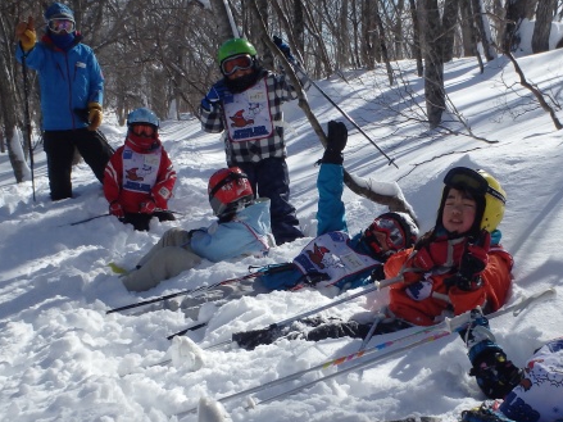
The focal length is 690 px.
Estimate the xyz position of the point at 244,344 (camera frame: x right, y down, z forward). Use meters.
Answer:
(-0.19, 0.68, 3.51)

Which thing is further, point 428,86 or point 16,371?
point 428,86

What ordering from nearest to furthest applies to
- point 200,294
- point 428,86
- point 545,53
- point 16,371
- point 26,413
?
point 26,413 < point 16,371 < point 200,294 < point 428,86 < point 545,53

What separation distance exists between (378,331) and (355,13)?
56.2 feet

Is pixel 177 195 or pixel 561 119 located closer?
pixel 561 119

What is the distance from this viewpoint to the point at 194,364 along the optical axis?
3185 mm

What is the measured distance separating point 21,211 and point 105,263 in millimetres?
2149

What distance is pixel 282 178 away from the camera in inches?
252

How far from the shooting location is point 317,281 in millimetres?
4581

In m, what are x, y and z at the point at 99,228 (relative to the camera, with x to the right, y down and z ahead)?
(-1.65, 0.17, 6.50)

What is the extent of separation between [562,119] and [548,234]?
272 cm

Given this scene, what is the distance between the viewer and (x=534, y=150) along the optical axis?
5.09 meters

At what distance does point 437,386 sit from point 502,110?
213 inches

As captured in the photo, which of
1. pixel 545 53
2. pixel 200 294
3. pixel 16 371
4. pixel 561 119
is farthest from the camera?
pixel 545 53

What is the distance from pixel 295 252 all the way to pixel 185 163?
14.3 ft

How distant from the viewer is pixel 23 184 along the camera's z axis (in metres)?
8.76

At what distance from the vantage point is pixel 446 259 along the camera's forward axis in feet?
12.6

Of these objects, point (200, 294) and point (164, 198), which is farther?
point (164, 198)

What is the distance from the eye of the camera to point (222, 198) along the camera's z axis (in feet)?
18.4

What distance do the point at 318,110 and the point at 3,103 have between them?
5.53 metres

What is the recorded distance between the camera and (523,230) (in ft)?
13.5

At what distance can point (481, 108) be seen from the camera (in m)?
8.33

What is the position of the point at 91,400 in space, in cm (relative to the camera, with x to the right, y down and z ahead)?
(-77, 78, 287)
